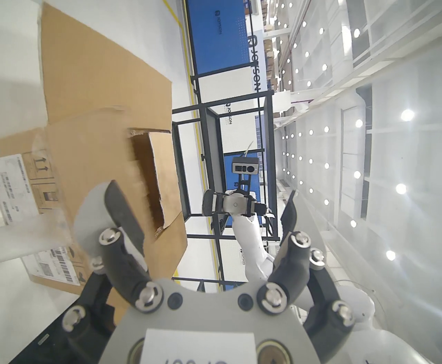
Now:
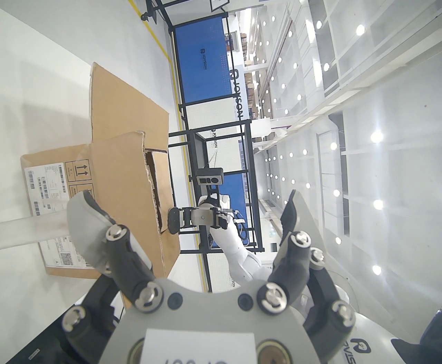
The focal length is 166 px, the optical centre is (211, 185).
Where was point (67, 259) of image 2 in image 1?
[46, 269]
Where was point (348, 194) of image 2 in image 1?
[370, 176]
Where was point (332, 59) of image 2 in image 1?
[364, 24]
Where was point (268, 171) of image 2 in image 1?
[284, 149]
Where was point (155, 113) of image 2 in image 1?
[151, 81]
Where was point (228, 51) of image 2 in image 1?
[246, 15]
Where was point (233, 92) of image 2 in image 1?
[251, 61]
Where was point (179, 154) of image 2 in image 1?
[191, 132]
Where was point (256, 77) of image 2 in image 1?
[276, 44]
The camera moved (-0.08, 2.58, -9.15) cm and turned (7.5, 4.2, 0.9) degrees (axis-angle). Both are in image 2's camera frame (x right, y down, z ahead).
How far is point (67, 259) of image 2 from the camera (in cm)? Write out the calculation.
In image 1: (46, 269)
Lens distortion: too large to triangulate
Depth ~ 28.4 cm
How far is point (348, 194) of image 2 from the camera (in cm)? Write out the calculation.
In image 1: (370, 176)
Lens distortion: too large to triangulate
Depth ~ 407.0 cm
